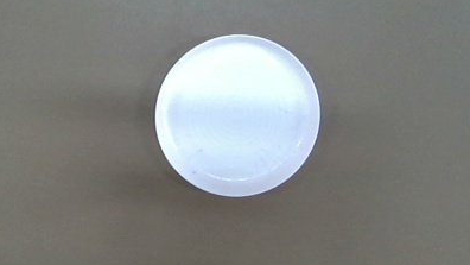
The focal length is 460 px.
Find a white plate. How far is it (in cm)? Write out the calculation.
Pixel: (239, 101)
Edges: (179, 174), (294, 58)
Size in the image = √((294 − 179)² + (174 − 58)²) = 163 px
Physical size ≈ 18.4 cm
Distance = focal length × physical size / size in the image = 460 × 18.4 / 163 = 51.9 cm
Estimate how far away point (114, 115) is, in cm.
53.4
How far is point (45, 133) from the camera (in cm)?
54.0
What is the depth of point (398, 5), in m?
0.503
